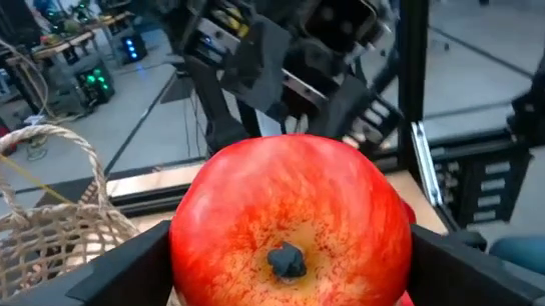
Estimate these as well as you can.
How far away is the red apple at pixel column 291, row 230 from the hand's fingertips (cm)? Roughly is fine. The distance from the fingertips to the red apple at pixel column 291, row 230 is 3 centimetres.
